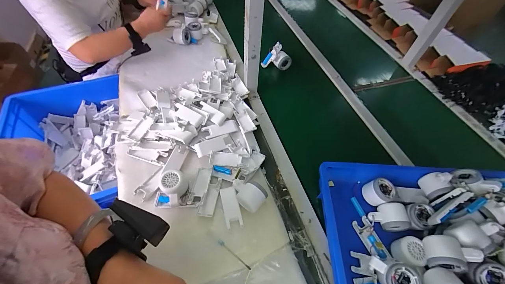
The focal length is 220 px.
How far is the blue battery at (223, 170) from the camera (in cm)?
57.3
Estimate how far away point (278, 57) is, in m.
0.83
